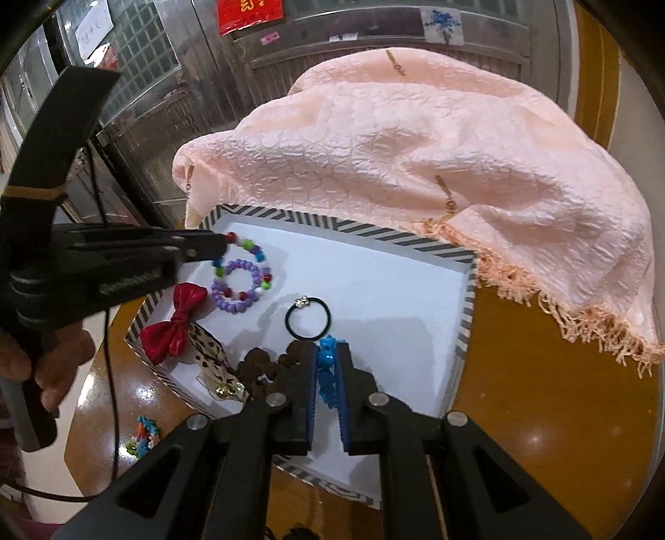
Operator: In terms of depth, which comes first from the camera: the leopard-print bow at 212,353 or the red bow at 175,322?
1: the leopard-print bow 2: the red bow
Robot: 1
Operator: In terms of depth, which comes first from the camera: the pink fringed scarf at 416,146 or the point at 349,376?
1: the point at 349,376 2: the pink fringed scarf at 416,146
Robot: 1
Operator: In terms of depth, which comes first from the camera: the striped-rim tray at 374,237 or the point at 121,162?
1: the striped-rim tray at 374,237 2: the point at 121,162
Robot: 1
